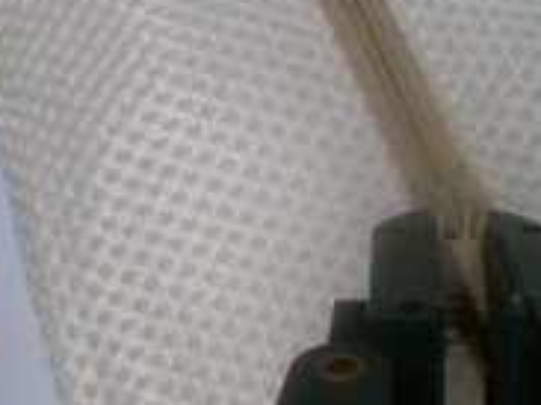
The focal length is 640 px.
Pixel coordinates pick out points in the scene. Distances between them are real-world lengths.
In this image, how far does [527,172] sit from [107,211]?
0.085m

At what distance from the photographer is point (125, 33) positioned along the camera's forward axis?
0.149 metres

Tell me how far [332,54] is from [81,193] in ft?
0.194

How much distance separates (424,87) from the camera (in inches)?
4.88

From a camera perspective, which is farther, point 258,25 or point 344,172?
point 258,25

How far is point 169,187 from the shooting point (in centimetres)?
13.7

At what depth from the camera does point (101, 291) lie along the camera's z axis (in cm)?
13.5

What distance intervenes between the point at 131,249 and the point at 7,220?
0.030 metres

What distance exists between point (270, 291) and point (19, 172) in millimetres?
64

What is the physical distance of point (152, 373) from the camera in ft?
0.419

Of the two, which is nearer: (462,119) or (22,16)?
(462,119)

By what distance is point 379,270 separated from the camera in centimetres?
8.5

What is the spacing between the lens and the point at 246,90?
140 mm

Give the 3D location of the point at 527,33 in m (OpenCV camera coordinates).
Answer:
(0.055, -0.037, 0.133)

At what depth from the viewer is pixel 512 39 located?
13.3 cm

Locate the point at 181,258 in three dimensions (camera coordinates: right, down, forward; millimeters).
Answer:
(-17, 11, 133)

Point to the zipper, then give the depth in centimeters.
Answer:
[359, 19], 13.4 centimeters
